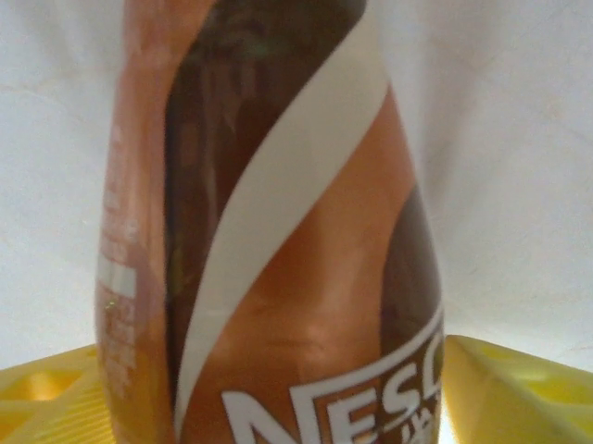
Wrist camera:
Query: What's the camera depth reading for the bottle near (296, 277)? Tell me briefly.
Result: Looks like 5.7cm.
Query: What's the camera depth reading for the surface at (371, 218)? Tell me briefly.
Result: Looks like 6.4cm.
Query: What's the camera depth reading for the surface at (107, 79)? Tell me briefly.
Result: Looks like 8.1cm.
